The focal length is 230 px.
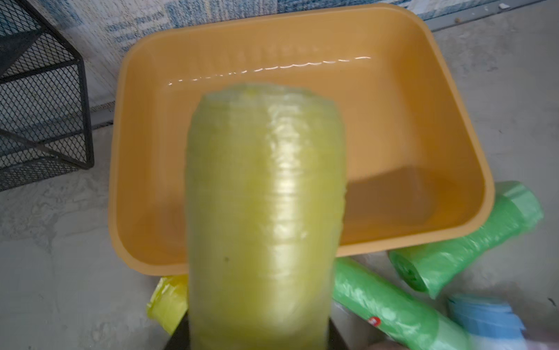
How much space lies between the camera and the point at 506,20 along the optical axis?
1.215ft

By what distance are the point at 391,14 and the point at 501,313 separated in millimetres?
294

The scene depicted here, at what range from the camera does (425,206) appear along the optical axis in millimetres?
277

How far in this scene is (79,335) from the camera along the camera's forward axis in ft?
0.771

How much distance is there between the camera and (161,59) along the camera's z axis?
251mm

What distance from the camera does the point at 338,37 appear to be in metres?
0.292

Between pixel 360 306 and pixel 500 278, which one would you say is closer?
pixel 360 306

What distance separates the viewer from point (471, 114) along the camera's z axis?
1.057ft

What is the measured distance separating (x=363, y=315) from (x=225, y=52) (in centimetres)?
29.6

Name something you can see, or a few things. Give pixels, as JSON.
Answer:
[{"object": "yellow roll", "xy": [266, 227]}]

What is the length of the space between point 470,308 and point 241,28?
340mm

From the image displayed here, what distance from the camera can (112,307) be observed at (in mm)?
244

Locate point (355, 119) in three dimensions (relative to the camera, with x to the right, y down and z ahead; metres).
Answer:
(0.096, -0.068, 0.307)

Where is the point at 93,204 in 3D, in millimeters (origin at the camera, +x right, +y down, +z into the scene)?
(-227, 34, 266)

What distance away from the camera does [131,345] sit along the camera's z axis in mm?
238

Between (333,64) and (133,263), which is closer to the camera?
(133,263)

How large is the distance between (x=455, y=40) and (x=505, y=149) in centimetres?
15.7

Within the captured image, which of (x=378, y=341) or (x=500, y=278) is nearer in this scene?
(x=378, y=341)
